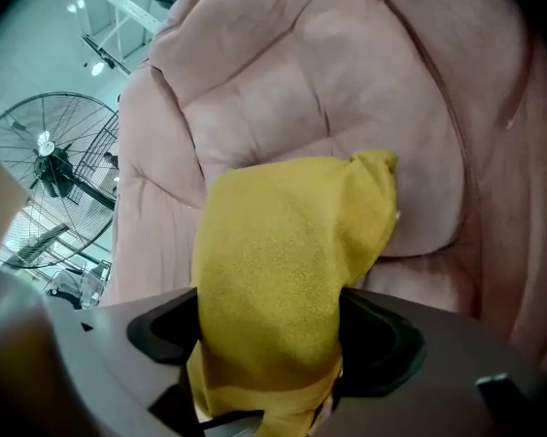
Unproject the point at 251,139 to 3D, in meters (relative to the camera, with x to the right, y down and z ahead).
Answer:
(-0.030, -0.107, 0.182)

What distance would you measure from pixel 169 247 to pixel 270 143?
0.221m

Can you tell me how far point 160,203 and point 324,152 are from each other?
0.882ft

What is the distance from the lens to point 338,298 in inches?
2.56

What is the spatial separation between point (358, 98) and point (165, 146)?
291mm

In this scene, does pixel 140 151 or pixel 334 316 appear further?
pixel 140 151

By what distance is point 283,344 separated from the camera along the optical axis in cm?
6.1

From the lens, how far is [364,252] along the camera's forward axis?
75mm

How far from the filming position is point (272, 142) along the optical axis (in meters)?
0.176

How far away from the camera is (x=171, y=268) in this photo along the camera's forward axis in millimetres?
197

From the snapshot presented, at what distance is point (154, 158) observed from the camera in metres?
0.207

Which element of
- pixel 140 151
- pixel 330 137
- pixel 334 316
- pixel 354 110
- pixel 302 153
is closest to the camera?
pixel 334 316

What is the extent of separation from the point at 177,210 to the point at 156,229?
4.9 centimetres

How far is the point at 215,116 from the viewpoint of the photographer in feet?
0.590

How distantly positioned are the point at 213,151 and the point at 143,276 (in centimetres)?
22.6

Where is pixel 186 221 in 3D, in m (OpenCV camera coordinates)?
(-0.153, 0.006, 0.233)

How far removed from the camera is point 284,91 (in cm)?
13.5

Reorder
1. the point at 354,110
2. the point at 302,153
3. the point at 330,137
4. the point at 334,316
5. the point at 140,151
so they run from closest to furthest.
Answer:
the point at 334,316, the point at 354,110, the point at 330,137, the point at 302,153, the point at 140,151

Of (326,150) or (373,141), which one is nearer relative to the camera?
(373,141)

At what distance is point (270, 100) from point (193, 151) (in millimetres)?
163

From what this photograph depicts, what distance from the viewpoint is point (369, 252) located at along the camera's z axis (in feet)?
0.247

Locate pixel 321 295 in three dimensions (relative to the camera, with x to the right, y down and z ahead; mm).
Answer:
(23, 37, 64)

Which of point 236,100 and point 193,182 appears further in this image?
point 193,182
